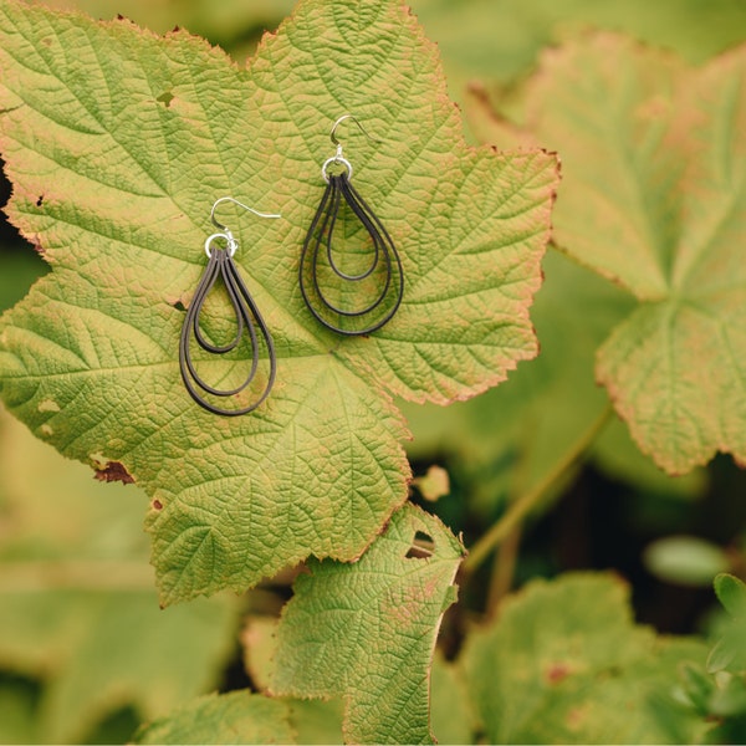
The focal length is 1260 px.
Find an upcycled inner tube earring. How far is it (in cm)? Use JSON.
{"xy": [349, 259], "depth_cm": 34.5}
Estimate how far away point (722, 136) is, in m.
0.421
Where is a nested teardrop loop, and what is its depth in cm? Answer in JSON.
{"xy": [243, 335], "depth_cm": 34.0}
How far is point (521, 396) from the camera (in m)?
0.522
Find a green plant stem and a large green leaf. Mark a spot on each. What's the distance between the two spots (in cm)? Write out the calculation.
Green plant stem: pixel (532, 496), depth: about 40.2 cm
Large green leaf: pixel (659, 229), depth: about 42.1 cm
Offset across the image: about 9.8 cm
Depth offset = 42.1 - 40.2 = 1.9 cm
Straight-line distance = sqrt(offset across the image^2 + depth offset^2) = sqrt(9.8^2 + 1.9^2) = 10.0 cm
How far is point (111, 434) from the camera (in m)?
0.332
